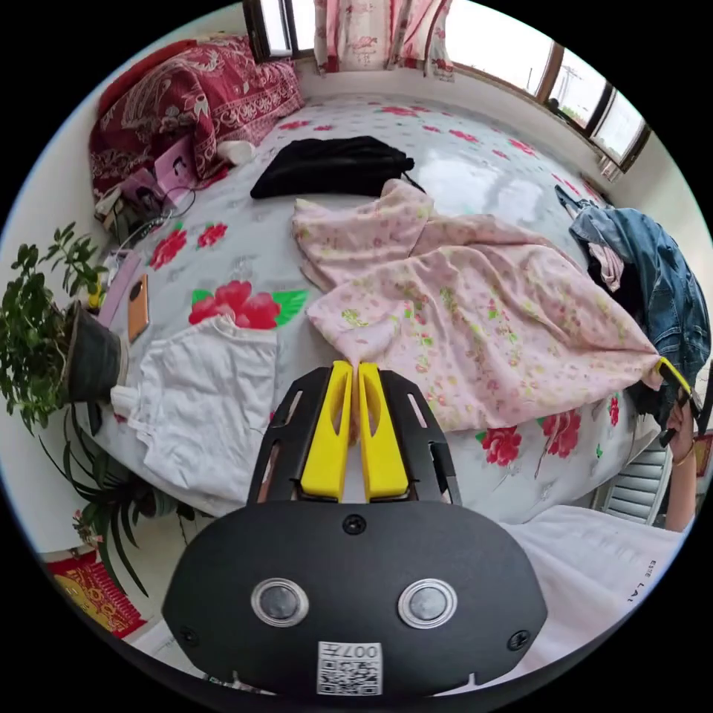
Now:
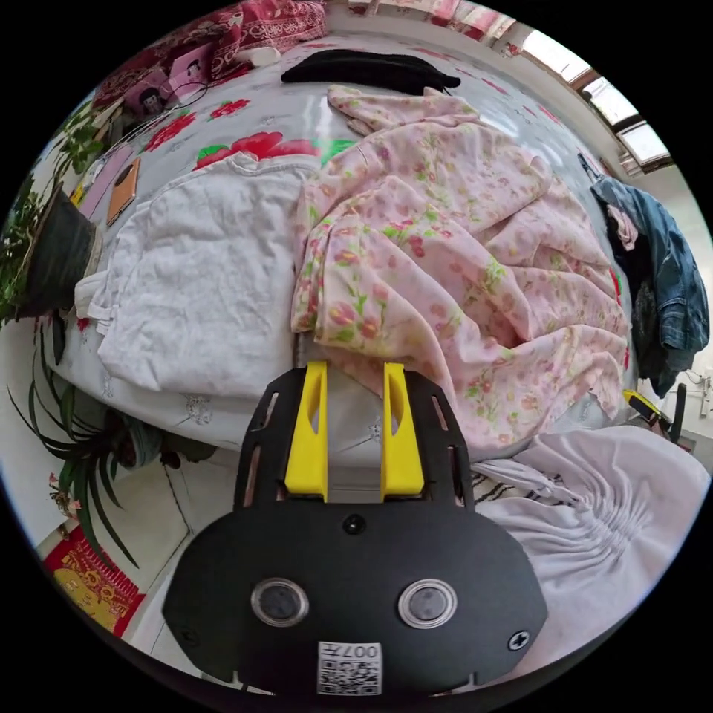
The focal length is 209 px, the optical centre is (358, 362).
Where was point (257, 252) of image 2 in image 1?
[239, 413]
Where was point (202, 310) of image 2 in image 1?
[211, 447]
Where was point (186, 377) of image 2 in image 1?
[205, 486]
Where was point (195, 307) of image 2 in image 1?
[207, 443]
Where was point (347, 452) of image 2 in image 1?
hidden
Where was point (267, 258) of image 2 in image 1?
[245, 422]
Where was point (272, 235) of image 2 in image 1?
[246, 405]
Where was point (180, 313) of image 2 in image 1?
[198, 445]
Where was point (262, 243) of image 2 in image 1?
[241, 408]
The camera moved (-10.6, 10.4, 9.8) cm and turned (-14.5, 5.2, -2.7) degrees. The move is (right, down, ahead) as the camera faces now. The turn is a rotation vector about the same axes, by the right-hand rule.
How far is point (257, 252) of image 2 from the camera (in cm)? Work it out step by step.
In image 1: (239, 413)
Lens distortion: too large to triangulate
Depth by eye ≈ 16.8 cm
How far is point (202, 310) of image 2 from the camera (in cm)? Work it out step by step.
In image 1: (211, 447)
Lens distortion: too large to triangulate
Depth by eye ≈ 16.4 cm
